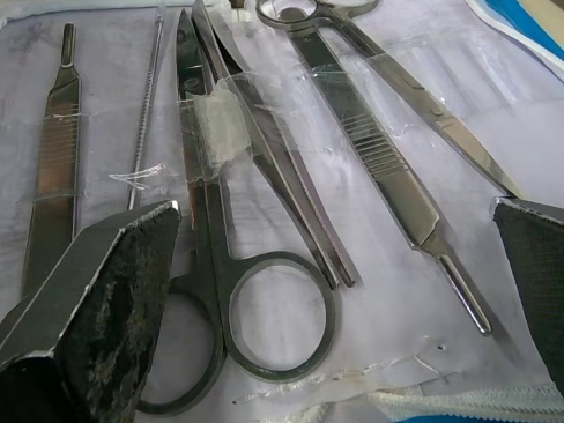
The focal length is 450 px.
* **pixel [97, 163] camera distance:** 11.3 centimetres
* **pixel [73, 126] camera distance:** 12.1 centimetres
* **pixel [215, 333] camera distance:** 8.6 centimetres
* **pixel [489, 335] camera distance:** 8.1 centimetres
